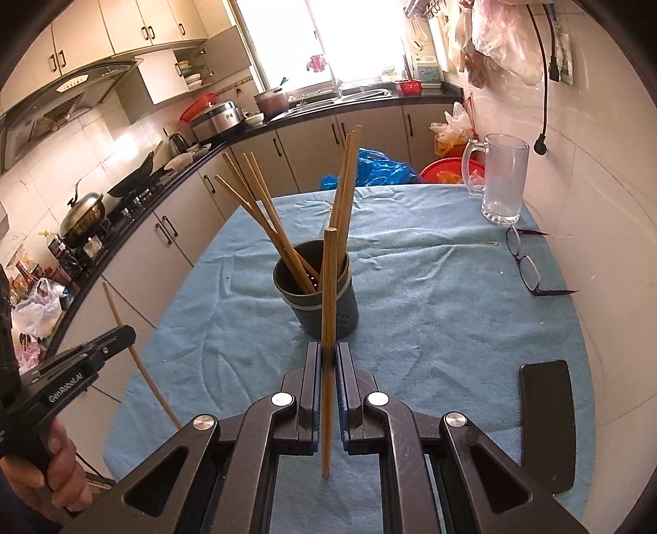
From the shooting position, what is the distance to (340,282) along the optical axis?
0.806 feet

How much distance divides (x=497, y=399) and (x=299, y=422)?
9.71 inches

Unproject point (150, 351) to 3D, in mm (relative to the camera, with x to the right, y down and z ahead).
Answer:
(-318, 124, 373)

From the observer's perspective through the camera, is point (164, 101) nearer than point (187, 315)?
No

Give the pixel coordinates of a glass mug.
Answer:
(503, 177)

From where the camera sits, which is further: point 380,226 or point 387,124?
point 387,124

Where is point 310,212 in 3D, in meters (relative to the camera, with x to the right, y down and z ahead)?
(-0.029, -0.151, 0.523)

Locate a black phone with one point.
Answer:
[546, 419]

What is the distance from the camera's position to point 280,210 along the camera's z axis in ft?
1.87

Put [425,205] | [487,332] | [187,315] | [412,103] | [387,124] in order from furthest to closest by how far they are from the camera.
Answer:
1. [387,124]
2. [412,103]
3. [425,205]
4. [187,315]
5. [487,332]

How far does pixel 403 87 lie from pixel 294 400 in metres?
1.52

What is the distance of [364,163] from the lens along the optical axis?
32.49 inches

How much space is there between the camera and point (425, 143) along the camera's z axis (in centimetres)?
115.7

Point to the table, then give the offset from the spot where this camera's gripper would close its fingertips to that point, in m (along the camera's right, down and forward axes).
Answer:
[431, 288], offset (0.146, -0.031, 0.193)

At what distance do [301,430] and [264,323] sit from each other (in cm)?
29.9

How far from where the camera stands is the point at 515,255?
0.31 meters

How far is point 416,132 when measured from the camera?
3.671ft

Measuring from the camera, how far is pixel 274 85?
60.26 inches

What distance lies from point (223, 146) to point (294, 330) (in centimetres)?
150.2

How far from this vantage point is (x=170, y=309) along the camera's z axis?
1.433ft
